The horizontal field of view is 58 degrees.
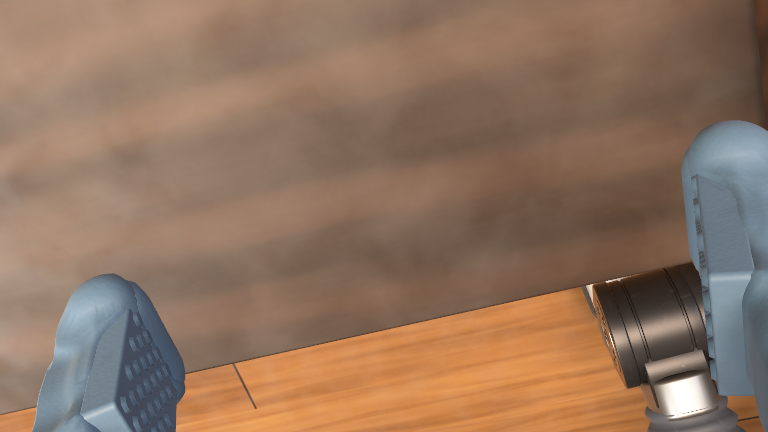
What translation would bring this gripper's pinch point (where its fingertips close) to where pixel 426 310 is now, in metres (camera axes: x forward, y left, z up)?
(0.141, -0.012, -0.028)

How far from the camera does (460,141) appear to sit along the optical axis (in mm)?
242

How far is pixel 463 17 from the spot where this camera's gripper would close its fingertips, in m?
0.115

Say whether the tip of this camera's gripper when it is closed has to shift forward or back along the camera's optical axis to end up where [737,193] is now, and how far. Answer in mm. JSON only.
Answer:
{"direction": "back", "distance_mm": 31}

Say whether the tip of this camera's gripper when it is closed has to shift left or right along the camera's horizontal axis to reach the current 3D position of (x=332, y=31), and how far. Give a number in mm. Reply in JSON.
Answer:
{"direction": "left", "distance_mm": 22}

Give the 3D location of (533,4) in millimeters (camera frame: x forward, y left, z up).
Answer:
(220, -47, 67)

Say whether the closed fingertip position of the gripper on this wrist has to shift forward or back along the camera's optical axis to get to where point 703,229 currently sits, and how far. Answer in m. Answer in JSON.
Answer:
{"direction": "back", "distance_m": 0.036}

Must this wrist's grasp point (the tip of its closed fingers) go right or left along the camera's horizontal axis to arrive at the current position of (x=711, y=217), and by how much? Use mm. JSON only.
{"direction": "right", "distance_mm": 43}

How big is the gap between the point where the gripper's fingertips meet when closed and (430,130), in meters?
0.113

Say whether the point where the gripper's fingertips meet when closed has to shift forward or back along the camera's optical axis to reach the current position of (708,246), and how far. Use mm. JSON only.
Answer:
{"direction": "back", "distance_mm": 40}

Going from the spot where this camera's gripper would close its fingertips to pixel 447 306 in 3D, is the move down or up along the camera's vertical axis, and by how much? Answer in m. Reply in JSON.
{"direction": "down", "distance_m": 0.027}

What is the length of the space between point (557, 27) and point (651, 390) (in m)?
0.635

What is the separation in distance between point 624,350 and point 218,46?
64.5 cm

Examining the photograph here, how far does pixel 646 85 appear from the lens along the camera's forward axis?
0.231 metres

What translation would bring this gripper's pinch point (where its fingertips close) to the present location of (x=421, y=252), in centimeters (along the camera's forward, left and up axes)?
(12.9, -0.9, -0.5)

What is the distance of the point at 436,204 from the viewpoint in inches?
10.01

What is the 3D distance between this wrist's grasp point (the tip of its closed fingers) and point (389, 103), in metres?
0.112

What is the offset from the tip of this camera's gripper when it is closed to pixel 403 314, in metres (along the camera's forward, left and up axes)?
(0.142, -0.003, -0.030)

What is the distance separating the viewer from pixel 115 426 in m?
0.105

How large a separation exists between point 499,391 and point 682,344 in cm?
56.9
